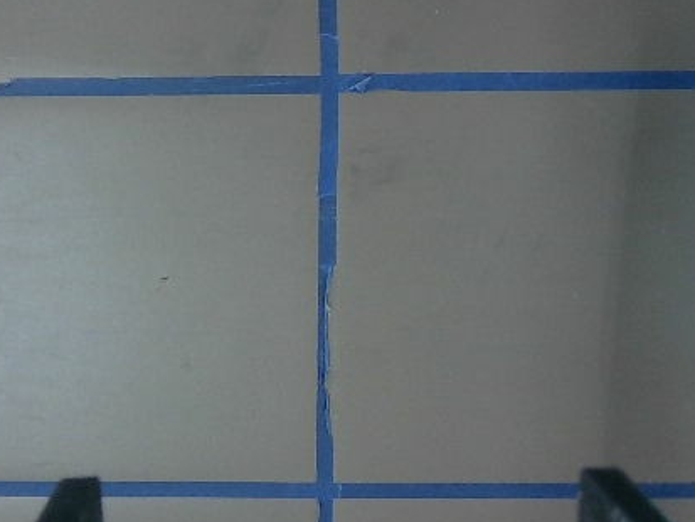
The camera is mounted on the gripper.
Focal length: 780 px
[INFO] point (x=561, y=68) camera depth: 16.9 inches.
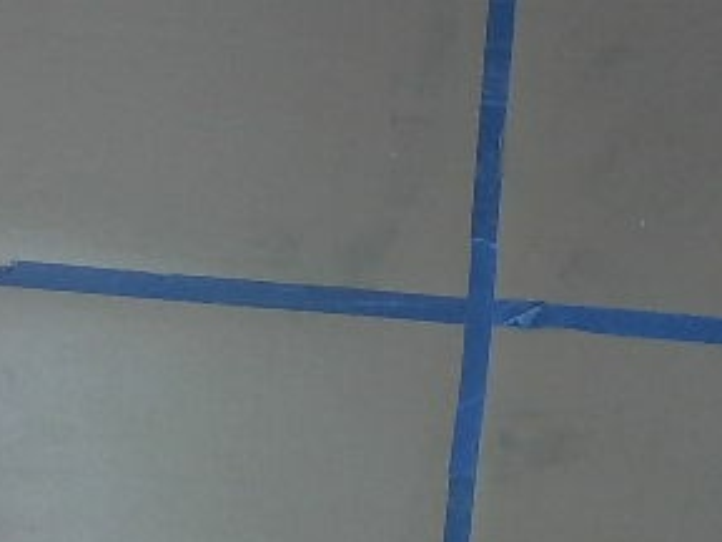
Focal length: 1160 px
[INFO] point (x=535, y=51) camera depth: 17.0 inches.
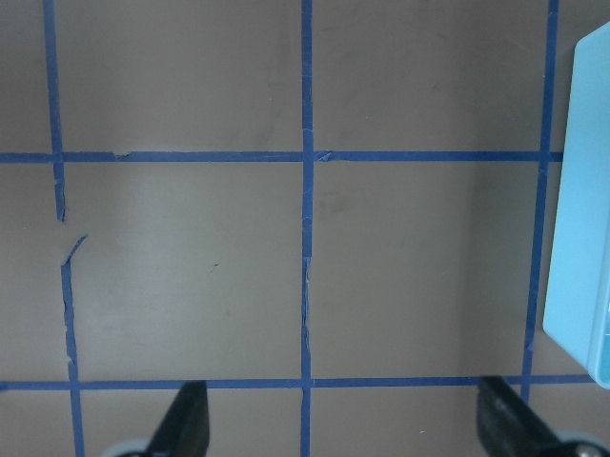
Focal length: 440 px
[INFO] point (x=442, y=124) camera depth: 17.2 inches.
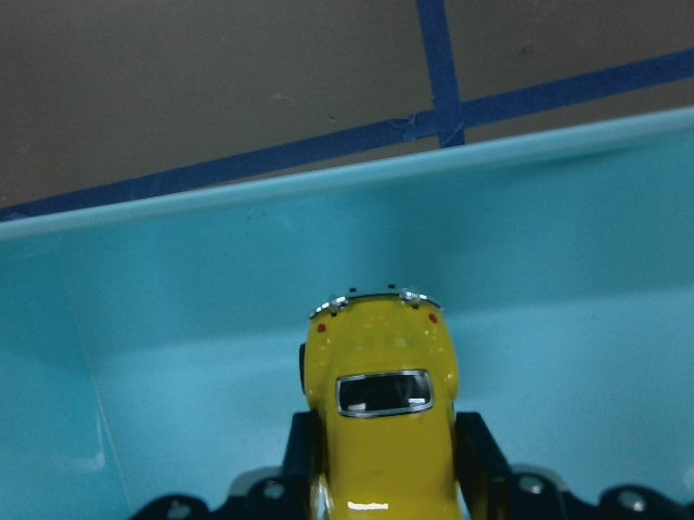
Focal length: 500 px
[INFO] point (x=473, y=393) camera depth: 8.5 inches.
